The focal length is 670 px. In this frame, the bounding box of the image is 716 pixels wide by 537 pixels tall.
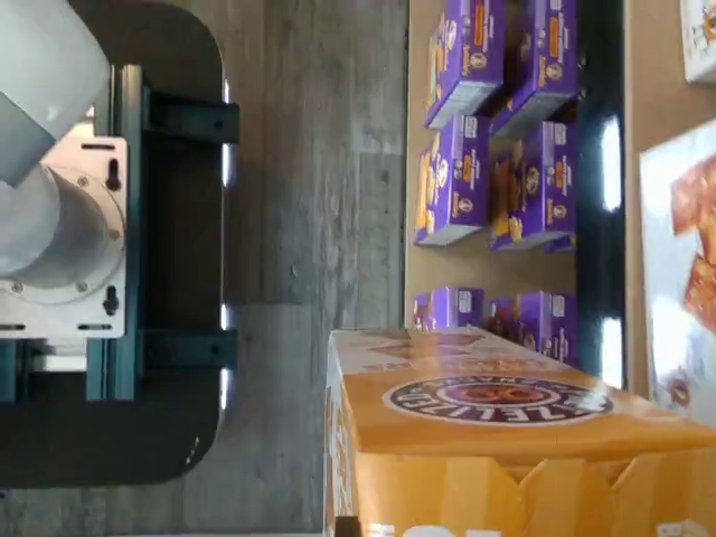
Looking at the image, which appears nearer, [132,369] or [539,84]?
[132,369]

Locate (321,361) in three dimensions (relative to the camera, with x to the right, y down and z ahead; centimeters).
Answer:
(-7.2, 12.8, 106.0)

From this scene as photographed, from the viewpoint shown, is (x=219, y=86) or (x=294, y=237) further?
(x=294, y=237)

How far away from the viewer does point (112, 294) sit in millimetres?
638

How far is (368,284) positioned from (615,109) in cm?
71.0

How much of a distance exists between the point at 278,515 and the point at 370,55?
2.445 ft

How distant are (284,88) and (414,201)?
28.8 cm

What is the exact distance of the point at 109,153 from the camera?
25.49 inches

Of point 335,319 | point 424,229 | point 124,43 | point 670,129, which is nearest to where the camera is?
point 670,129

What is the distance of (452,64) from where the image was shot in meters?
0.878

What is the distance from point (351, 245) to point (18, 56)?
760 millimetres

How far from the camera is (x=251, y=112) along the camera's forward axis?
1079 mm

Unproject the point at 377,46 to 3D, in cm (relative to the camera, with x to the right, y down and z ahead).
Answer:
(1.6, -38.6, 111.7)

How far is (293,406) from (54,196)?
628 millimetres

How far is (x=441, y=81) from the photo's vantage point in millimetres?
942

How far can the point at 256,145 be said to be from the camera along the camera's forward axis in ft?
3.530

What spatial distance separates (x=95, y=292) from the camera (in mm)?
633

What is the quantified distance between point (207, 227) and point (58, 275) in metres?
0.178

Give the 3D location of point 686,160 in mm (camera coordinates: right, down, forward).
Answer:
(154, -58, 327)

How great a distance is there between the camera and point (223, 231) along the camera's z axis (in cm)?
73.8

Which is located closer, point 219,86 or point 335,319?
point 219,86

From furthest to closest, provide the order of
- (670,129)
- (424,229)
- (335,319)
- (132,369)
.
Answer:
(335,319) → (424,229) → (132,369) → (670,129)

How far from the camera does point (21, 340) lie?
0.659 m
